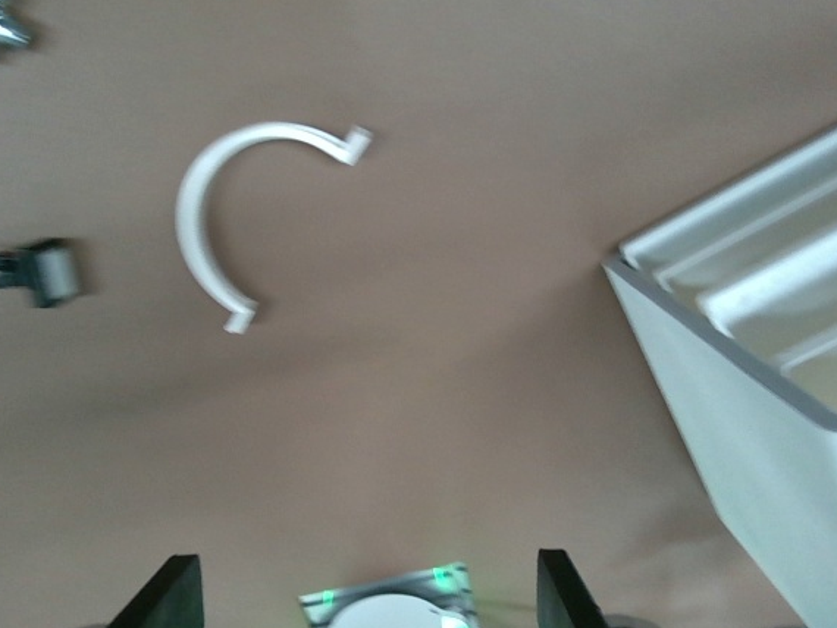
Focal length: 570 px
> Give the distance from the end effector fingertips to the white curved strip at (x=347, y=151). No need to be exact.
14in.
